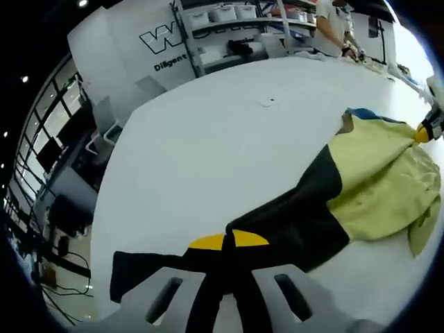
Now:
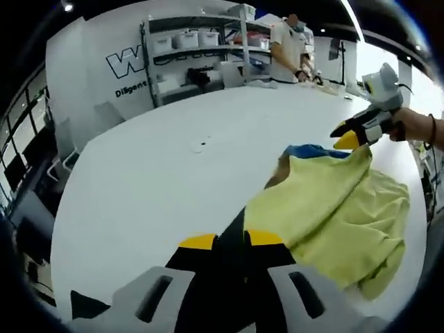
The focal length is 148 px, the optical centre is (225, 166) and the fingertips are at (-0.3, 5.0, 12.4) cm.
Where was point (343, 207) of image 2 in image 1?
[397, 162]
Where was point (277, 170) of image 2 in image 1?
[343, 124]
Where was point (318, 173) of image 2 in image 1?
[376, 131]
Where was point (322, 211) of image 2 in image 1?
[384, 158]
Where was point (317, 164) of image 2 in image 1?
[373, 124]
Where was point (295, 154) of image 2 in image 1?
[355, 114]
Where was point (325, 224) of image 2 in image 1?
[386, 170]
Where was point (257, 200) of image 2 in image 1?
[336, 143]
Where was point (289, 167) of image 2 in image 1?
[353, 123]
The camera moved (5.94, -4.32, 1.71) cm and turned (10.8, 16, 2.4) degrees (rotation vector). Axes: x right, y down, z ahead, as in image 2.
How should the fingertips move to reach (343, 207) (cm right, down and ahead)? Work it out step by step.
Match in image 1: (397, 162)
Lens distortion: too large to triangulate
Estimated depth ≈ 13.8 cm
Right of the camera ≈ 15.1 cm
Down from the camera ≈ 5.2 cm
From the fingertips = (right, down, depth) − fingertips = (15.1, 5.2, 13.8) − (-0.3, 5.0, 12.4) = (15.4, 0.2, 1.4) cm
Would the fingertips close on that exact spot? no
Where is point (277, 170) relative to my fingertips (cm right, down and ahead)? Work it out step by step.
Match in image 1: (343, 124)
Lens distortion: too large to triangulate
Estimated depth ≈ 23.5 cm
Right of the camera ≈ 8.7 cm
Down from the camera ≈ 0.6 cm
From the fingertips = (right, down, depth) − fingertips = (8.7, 0.6, 23.5) − (-0.3, 5.0, 12.4) = (9.0, -4.4, 11.1) cm
Would the fingertips close on that exact spot? no
